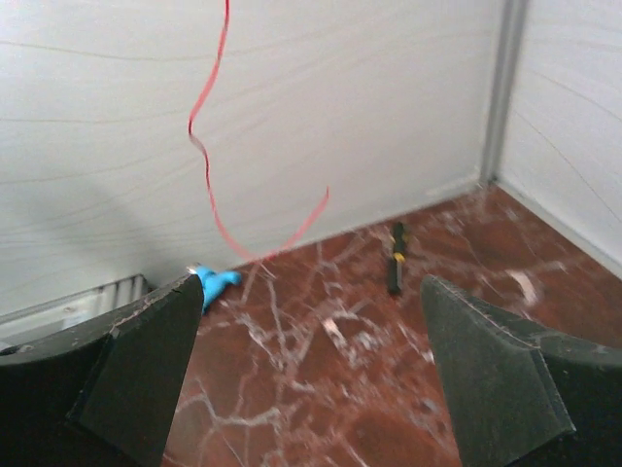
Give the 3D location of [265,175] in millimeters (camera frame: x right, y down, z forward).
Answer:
(-82, -105, 660)

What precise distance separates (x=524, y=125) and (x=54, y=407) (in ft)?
2.530

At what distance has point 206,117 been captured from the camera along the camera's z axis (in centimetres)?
57.5

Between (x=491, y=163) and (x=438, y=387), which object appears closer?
(x=438, y=387)

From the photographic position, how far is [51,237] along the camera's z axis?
0.621 metres

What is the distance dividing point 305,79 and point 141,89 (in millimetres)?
238

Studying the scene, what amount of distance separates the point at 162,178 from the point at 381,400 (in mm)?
462

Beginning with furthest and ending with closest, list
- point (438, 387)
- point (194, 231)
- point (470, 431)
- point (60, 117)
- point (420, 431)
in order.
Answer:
point (194, 231) → point (60, 117) → point (438, 387) → point (420, 431) → point (470, 431)

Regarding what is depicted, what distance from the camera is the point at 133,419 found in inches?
3.63

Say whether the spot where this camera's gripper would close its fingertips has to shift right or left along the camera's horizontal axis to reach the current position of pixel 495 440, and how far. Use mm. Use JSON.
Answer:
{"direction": "right", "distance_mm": 48}

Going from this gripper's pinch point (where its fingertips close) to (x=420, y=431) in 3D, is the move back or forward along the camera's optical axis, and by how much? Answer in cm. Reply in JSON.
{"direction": "forward", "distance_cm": 27.9}

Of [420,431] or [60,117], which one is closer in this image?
[420,431]

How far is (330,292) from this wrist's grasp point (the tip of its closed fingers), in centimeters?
46.3

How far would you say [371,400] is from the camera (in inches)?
18.26

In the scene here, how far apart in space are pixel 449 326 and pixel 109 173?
0.600m

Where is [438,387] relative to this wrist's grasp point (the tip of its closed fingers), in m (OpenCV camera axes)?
(0.158, 0.166, 0.313)

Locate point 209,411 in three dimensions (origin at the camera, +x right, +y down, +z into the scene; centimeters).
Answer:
(-13.4, 22.4, 48.6)

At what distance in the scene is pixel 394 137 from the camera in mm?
688

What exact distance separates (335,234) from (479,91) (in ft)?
1.202

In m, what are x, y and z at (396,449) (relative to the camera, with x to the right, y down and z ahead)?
(0.091, 0.235, 0.417)

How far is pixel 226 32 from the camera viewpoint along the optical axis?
517 mm

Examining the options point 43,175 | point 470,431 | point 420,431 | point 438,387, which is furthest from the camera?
point 43,175

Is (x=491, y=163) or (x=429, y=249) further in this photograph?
(x=491, y=163)

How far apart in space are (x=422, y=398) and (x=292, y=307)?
231mm

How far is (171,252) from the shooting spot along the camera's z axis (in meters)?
0.700

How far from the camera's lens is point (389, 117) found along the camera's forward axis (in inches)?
26.05

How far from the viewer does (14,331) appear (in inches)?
25.83
